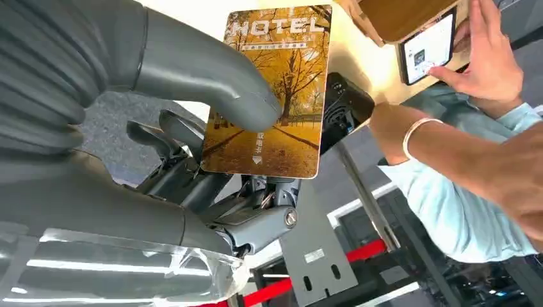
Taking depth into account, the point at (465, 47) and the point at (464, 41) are 2 cm apart.
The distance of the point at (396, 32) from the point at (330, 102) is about 16 cm.
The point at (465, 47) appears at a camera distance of 46 cm.
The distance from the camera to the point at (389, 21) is 22 cm.
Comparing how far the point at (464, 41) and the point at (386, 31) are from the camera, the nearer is the point at (386, 31).
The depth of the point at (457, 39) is 44 cm.
